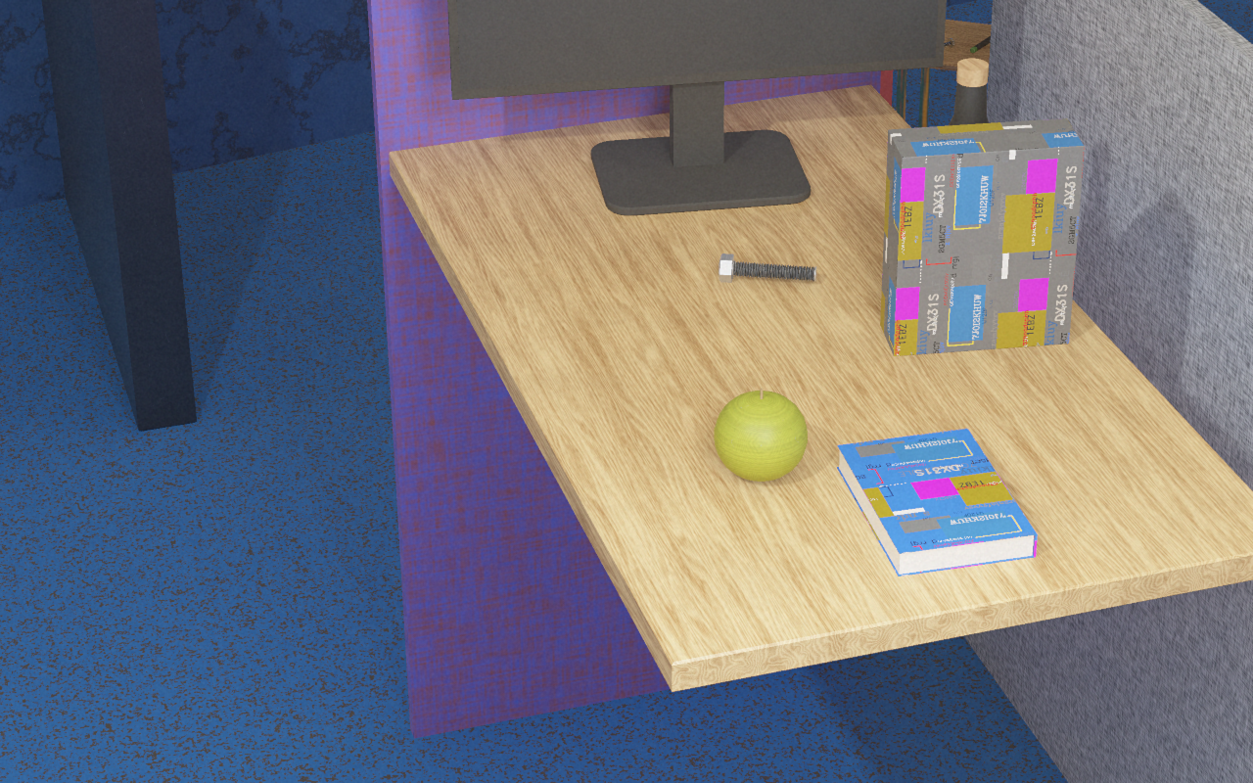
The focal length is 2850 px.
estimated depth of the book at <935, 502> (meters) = 2.46
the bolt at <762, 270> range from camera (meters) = 2.85
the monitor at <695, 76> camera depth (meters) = 3.01
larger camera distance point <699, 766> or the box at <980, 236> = point <699, 766>
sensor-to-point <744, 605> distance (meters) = 2.37
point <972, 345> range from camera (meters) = 2.73
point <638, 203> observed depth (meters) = 2.99
